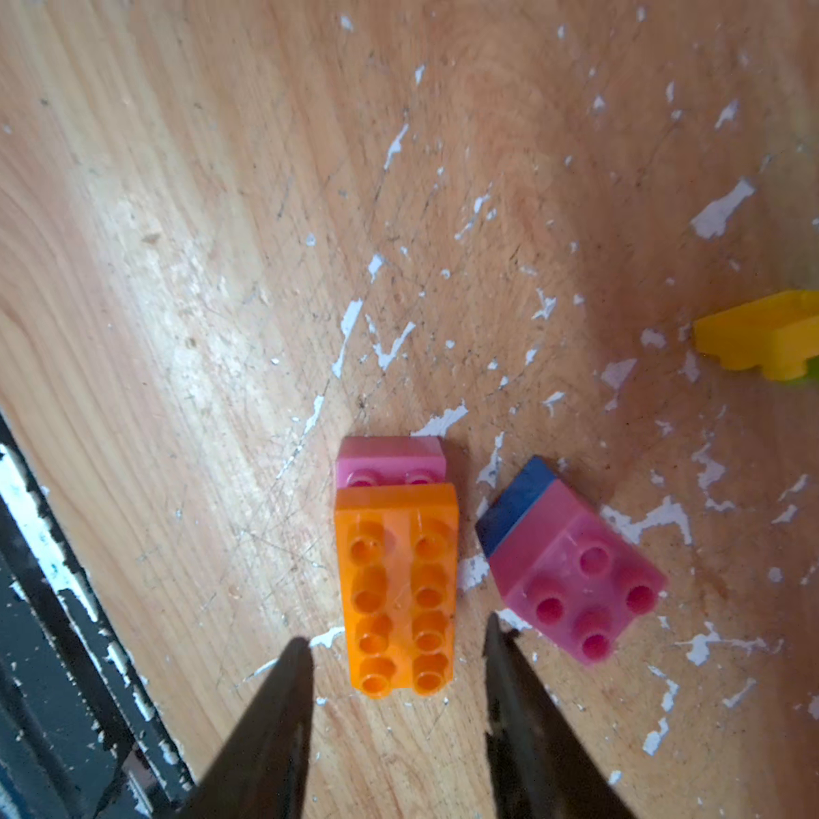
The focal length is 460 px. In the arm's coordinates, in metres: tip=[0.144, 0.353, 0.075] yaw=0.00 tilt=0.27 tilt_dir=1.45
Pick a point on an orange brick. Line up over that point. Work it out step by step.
Orange brick: at (397, 524)
Where the gripper would land: (401, 595)
Offset right in the picture ≈ -0.001 m
Offset up in the picture ≈ 0.018 m
Picture right, in the arm's axes = (cos(yaw), sin(yaw)) = (cos(0.00), sin(0.00)) = (1.000, 0.000)
Picture up, in the arm's axes = (-sin(yaw), cos(yaw)) = (0.000, 1.000)
Move = offset right × picture right + offset up × picture up = -0.001 × (1.000, 0.000) + 0.018 × (0.000, 1.000) = (-0.001, 0.018) m
Target = tip + move = (0.144, 0.353) + (-0.001, 0.018) = (0.143, 0.371) m
Distance to move = √((-0.001)² + 0.018²) = 0.018 m
Already lined up (within 0.02 m)? 0.018 < 0.02, so yes
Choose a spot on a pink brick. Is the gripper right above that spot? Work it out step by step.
Pink brick: at (579, 584)
Where the gripper would land: (401, 595)
Offset right in the picture ≈ 0.046 m
Offset up in the picture ≈ 0.002 m
Picture right, in the arm's axes = (cos(yaw), sin(yaw)) = (cos(0.00), sin(0.00)) = (1.000, 0.000)
Picture up, in the arm's axes = (-sin(yaw), cos(yaw)) = (0.000, 1.000)
Move = offset right × picture right + offset up × picture up = 0.046 × (1.000, 0.000) + 0.002 × (0.000, 1.000) = (0.046, 0.002) m
Target = tip + move = (0.144, 0.353) + (0.046, 0.002) = (0.190, 0.355) m
Distance to move = √(0.046² + 0.002²) = 0.046 m
Lined up (within 0.02 m)? 0.046 ≥ 0.02, so no
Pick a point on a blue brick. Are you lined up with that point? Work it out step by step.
Blue brick: at (534, 479)
Where the gripper would land: (401, 595)
Offset right in the picture ≈ 0.041 m
Offset up in the picture ≈ 0.019 m
Picture right, in the arm's axes = (cos(yaw), sin(yaw)) = (cos(0.00), sin(0.00)) = (1.000, 0.000)
Picture up, in the arm's axes = (-sin(yaw), cos(yaw)) = (0.000, 1.000)
Move = offset right × picture right + offset up × picture up = 0.041 × (1.000, 0.000) + 0.019 × (0.000, 1.000) = (0.041, 0.019) m
Target = tip + move = (0.144, 0.353) + (0.041, 0.019) = (0.185, 0.372) m
Distance to move = √(0.041² + 0.019²) = 0.045 m
Lined up (within 0.02 m)? 0.045 ≥ 0.02, so no
